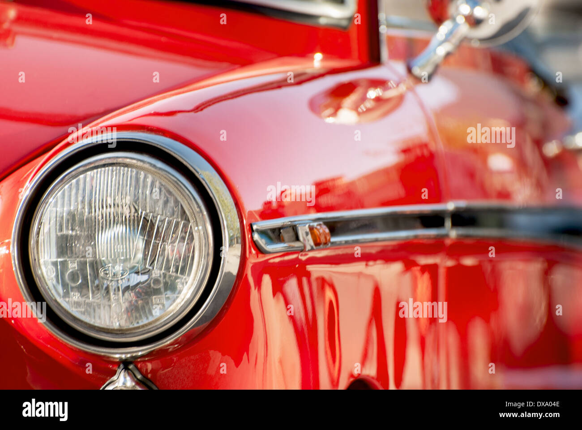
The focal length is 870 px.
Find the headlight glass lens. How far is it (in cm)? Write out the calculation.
Position in the image: (120, 246)
Opposite edges: (118, 341), (124, 152)
Size in pixels = sqrt((124 - 118)^2 + (341 - 152)^2) = 189 px
Real size ≈ 17.8 cm
Distance = focal length * real size / size in pixels = 870 * 17.8 / 189 = 81.9 cm
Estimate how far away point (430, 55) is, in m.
1.098
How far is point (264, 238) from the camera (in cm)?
87.3
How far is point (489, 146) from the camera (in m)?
1.085
